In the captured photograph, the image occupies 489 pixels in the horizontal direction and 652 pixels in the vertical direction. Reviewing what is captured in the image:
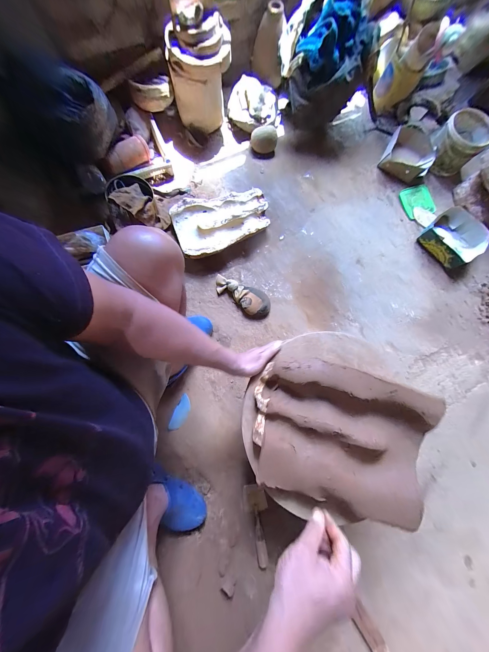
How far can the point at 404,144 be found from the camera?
0.925m

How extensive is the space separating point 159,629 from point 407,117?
166.2 centimetres

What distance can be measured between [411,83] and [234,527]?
1.731 metres

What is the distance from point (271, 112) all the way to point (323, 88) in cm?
19.5

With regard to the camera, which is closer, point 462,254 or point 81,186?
point 81,186

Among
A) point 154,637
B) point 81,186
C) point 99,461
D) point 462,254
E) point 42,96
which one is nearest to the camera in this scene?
point 99,461

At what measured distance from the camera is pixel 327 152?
94.9 centimetres

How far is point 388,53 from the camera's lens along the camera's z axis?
858 millimetres

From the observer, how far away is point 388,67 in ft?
2.912

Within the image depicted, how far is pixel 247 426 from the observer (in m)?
0.477

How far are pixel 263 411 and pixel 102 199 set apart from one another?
0.861m

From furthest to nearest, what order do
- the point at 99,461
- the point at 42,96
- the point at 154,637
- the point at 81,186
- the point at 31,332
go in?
the point at 81,186, the point at 42,96, the point at 154,637, the point at 99,461, the point at 31,332

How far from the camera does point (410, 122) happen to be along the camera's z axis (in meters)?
0.902

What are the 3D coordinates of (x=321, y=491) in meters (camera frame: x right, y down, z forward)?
(0.148, 0.317, 0.421)

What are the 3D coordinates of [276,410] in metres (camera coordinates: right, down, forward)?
(0.064, 0.171, 0.444)

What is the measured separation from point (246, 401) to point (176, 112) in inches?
44.52

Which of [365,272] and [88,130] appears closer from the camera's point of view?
[88,130]

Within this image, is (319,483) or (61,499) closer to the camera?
(61,499)

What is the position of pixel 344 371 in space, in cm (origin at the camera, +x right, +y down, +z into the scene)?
(19.9, 9.1, 43.6)

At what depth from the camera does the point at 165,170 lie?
84.6 cm

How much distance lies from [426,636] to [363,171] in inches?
66.92

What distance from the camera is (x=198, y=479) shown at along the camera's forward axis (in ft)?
2.331

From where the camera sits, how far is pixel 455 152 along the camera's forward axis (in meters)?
0.844
